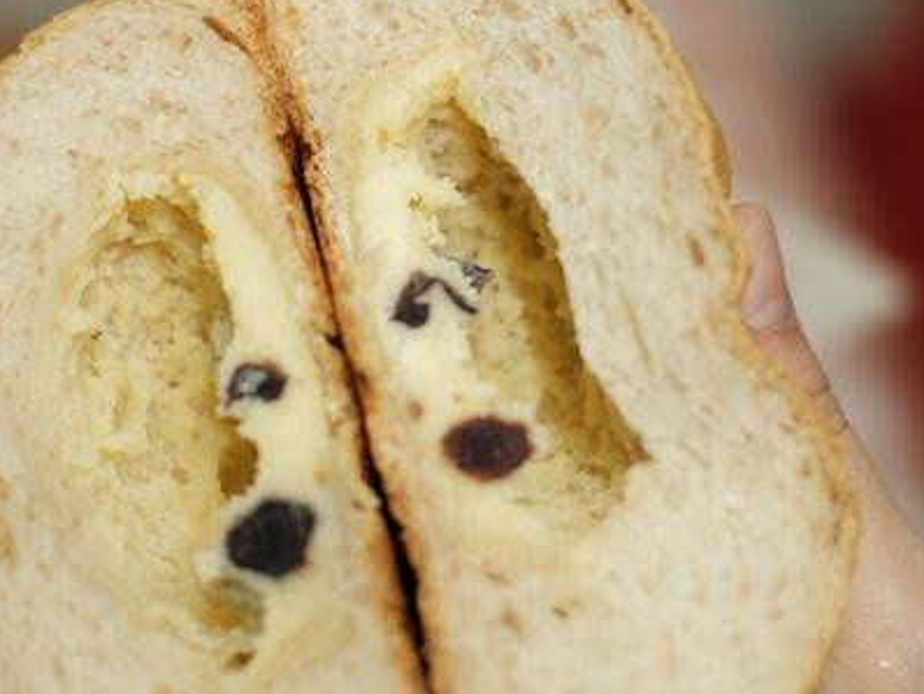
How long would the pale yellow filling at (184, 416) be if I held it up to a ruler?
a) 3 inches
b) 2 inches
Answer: b
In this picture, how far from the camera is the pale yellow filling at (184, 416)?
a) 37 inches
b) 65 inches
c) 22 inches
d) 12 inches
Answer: d
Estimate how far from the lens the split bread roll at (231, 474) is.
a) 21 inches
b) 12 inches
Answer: b
